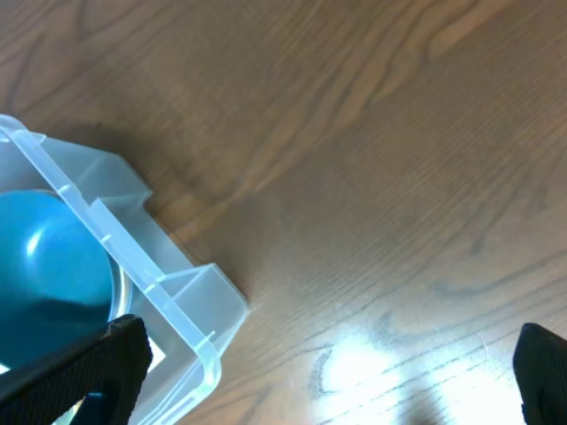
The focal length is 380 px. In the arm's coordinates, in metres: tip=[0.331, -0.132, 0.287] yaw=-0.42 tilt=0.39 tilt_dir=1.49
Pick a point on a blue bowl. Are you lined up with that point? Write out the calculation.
Blue bowl: pixel (31, 266)
Going straight down, the gripper lands at: (367, 229)
Gap right in the picture: about -0.354 m
Gap up in the picture: about -0.045 m
Picture right, in the arm's axes = (cos(yaw), sin(yaw)) = (cos(-0.42), sin(-0.42)) = (0.913, -0.408)
Picture up, in the arm's axes = (-sin(yaw), cos(yaw)) = (0.408, 0.913)
Move = gap right * picture right + gap up * picture up = -0.354 * (0.913, -0.408) + (-0.045) * (0.408, 0.913) = (-0.342, 0.103) m
Goal = tip + move = (0.331, -0.132) + (-0.342, 0.103) = (-0.011, -0.029) m
Distance to move = sqrt((-0.342)^2 + 0.103^2) = 0.357 m
Lined up (within 0.02 m)? 0.357 >= 0.02, so no
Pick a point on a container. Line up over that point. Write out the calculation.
Container: pixel (186, 300)
Going straight down, the gripper lands at: (367, 229)
Gap right in the picture: about -0.144 m
Gap up in the picture: about -0.052 m
Picture right, in the arm's axes = (cos(yaw), sin(yaw)) = (cos(-0.42), sin(-0.42)) = (0.913, -0.408)
Picture up, in the arm's axes = (-sin(yaw), cos(yaw)) = (0.408, 0.913)
Move = gap right * picture right + gap up * picture up = -0.144 * (0.913, -0.408) + (-0.052) * (0.408, 0.913) = (-0.153, 0.011) m
Goal = tip + move = (0.331, -0.132) + (-0.153, 0.011) = (0.178, -0.121) m
Distance to move = sqrt((-0.153)^2 + 0.011^2) = 0.153 m
Lined up to begin with (within 0.02 m)? 0.153 >= 0.02, so no
